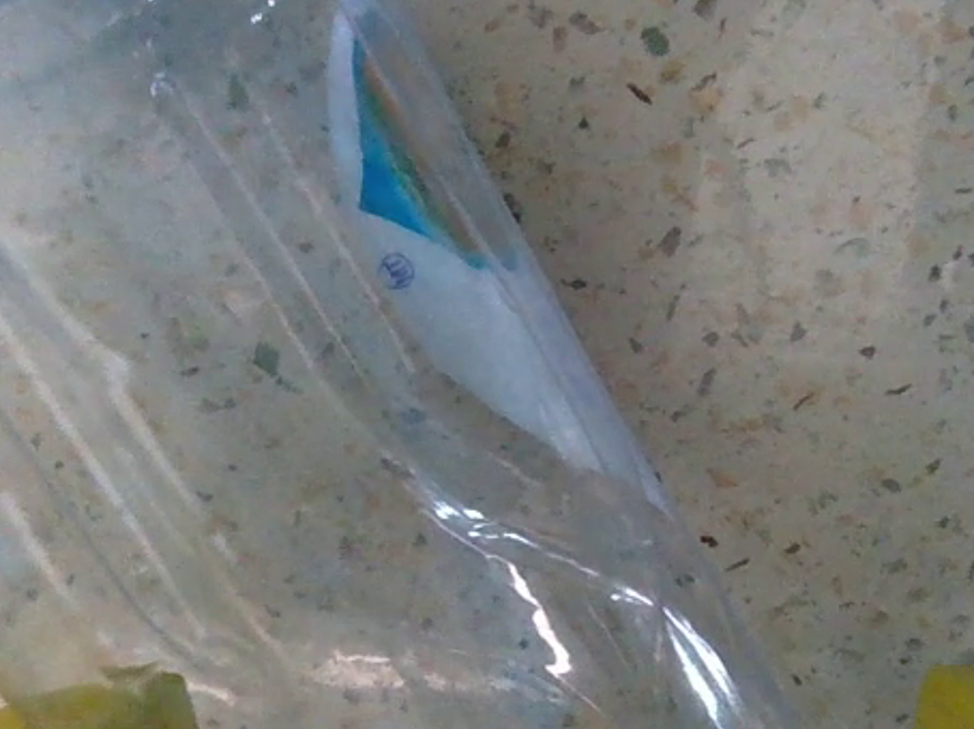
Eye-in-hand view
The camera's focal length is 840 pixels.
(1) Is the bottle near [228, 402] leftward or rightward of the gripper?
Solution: left
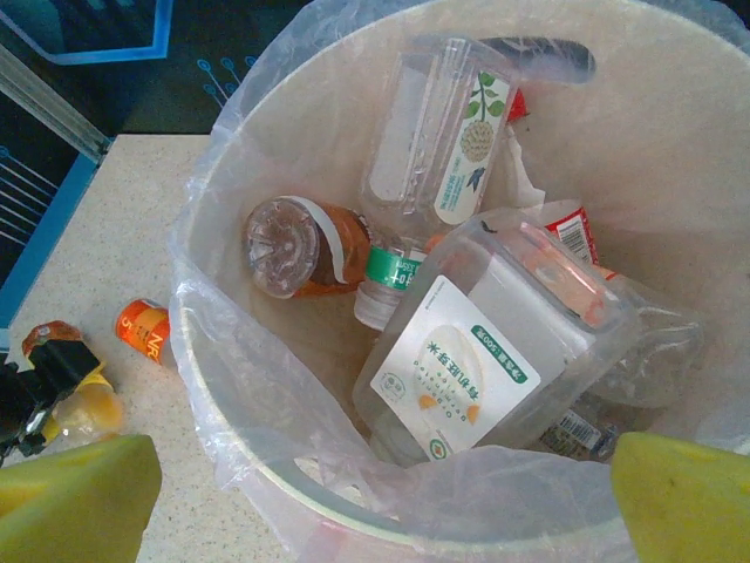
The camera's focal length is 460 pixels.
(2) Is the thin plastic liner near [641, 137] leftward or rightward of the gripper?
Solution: right
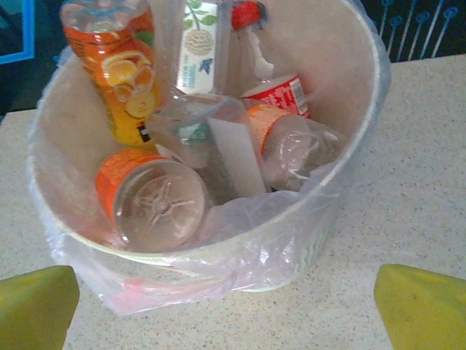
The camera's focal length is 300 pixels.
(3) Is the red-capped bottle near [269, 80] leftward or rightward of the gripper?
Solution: right
